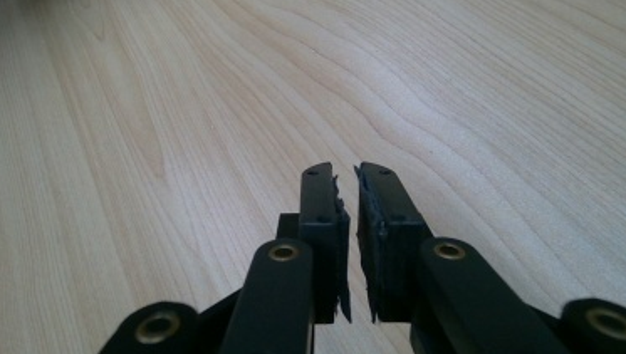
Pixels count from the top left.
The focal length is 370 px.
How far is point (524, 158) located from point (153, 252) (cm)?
18.2 cm
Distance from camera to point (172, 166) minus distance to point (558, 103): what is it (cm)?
4.1 cm
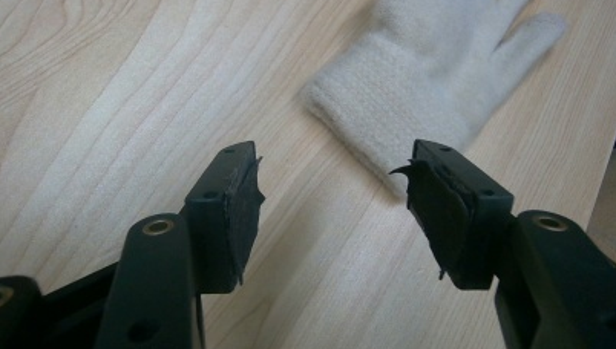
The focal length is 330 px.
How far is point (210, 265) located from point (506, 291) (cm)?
6.8 cm
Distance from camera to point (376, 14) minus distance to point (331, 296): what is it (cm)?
3.3 cm
